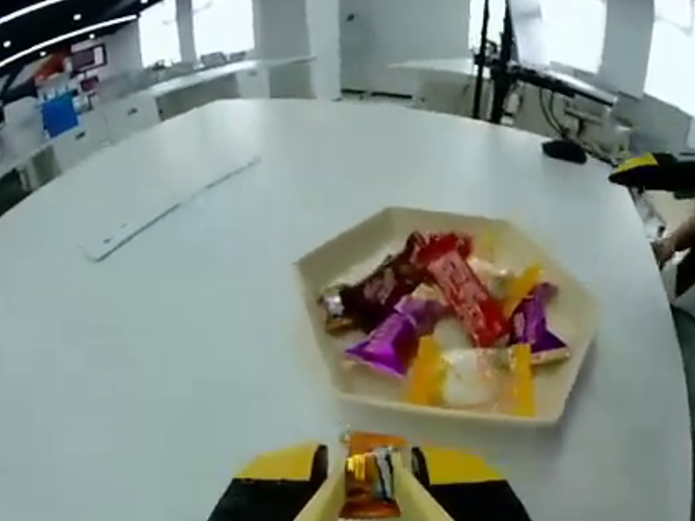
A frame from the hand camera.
lens-to-point (x=72, y=357) distance (inches) ... 8.8
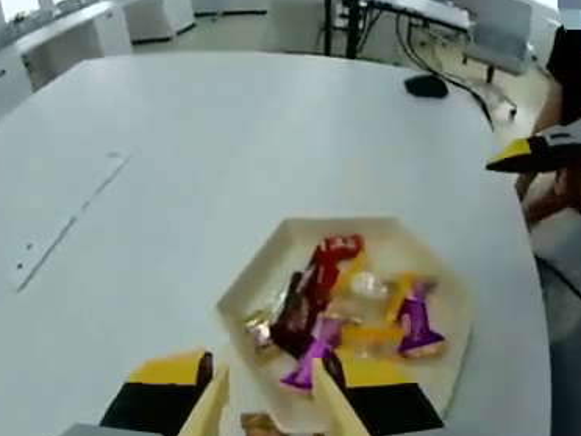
lens-to-point (x=133, y=430) distance (inches) ... 2.3
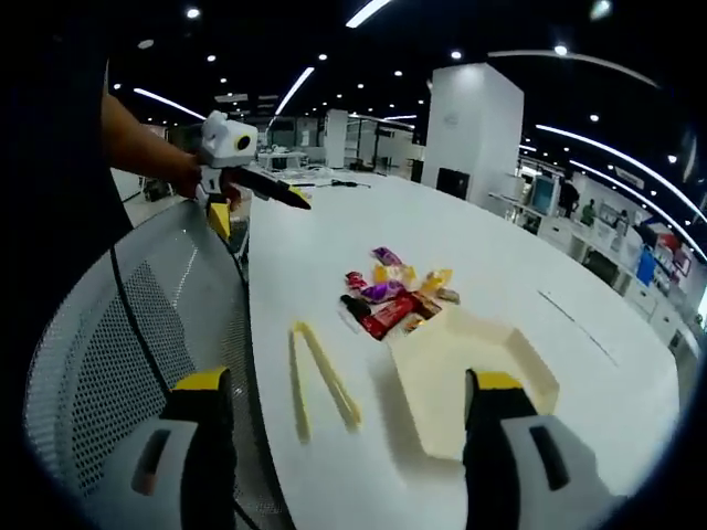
lens-to-point (x=418, y=224) distance (inches) ... 27.8
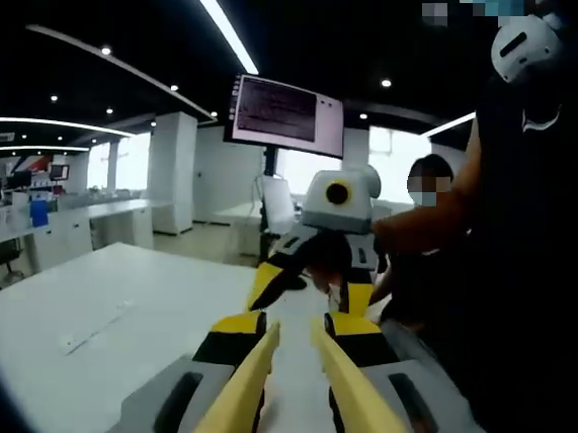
lens-to-point (x=146, y=339) distance (inches) ... 14.2
